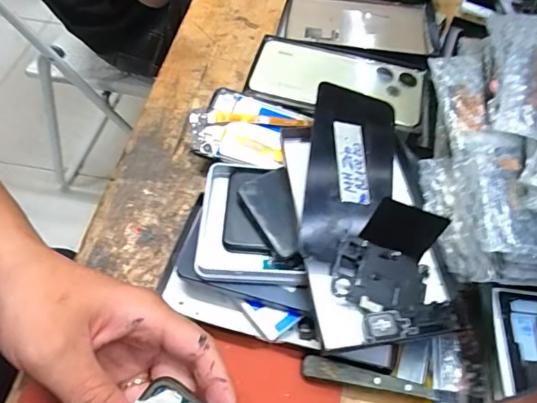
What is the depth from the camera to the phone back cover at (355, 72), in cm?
45.8
